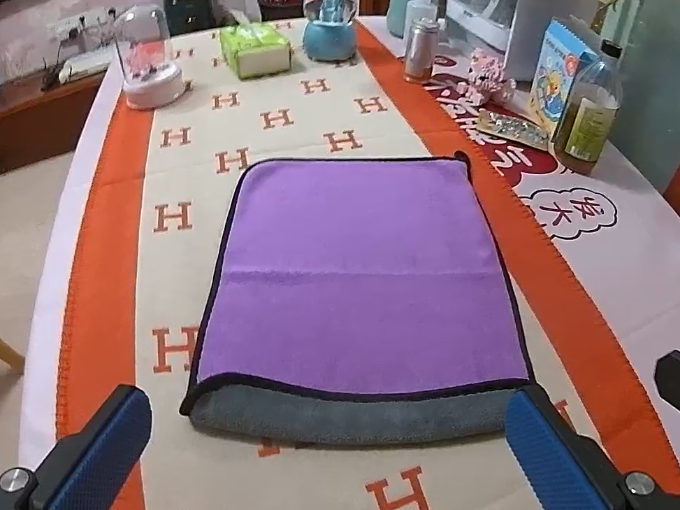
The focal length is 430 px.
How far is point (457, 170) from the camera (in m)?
0.509
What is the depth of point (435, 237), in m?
0.442
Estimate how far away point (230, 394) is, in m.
0.306
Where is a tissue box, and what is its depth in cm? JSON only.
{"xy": [254, 50], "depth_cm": 65.2}
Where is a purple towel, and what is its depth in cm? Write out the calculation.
Pixel: (362, 278)
Edge pixels: (205, 306), (516, 300)
Apparent size = √((516 - 205)² + (306 - 300)²) = 311 px
Physical size ≈ 29.6 cm
Depth = focal length × physical size / apparent size = 430 × 29.6 / 311 = 40.9 cm
